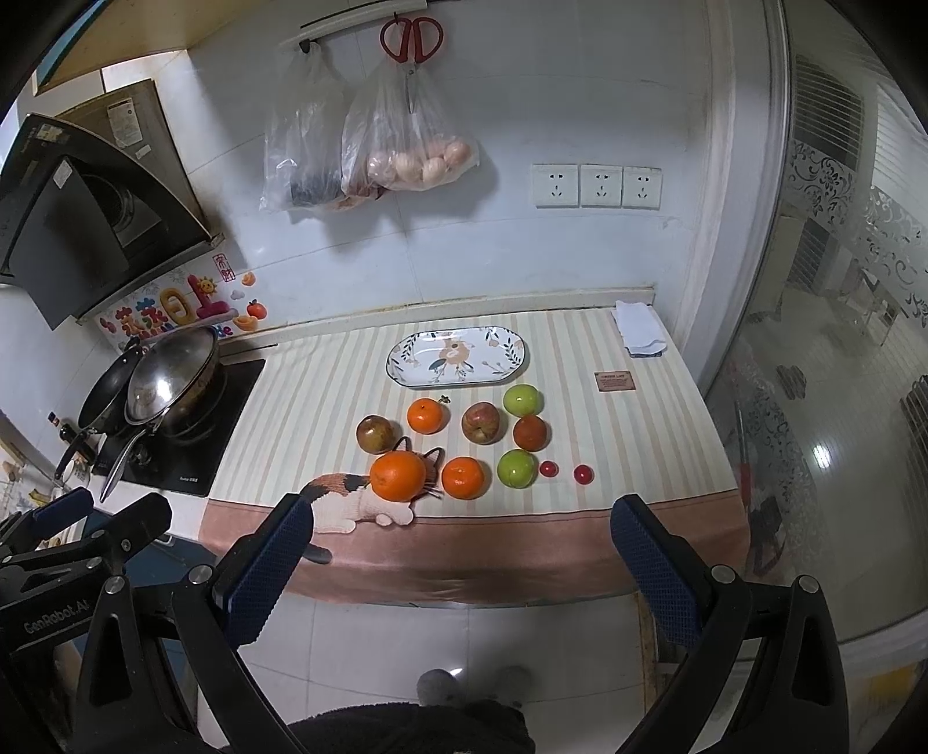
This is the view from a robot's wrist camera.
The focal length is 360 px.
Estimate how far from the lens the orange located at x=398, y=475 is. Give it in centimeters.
~49.3cm
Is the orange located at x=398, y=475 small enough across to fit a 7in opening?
Yes
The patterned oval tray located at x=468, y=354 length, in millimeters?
~272mm
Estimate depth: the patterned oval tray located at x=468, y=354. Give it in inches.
~27.9in
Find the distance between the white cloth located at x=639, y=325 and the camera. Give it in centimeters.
~67.2cm
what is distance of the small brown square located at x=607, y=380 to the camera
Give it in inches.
~24.6in
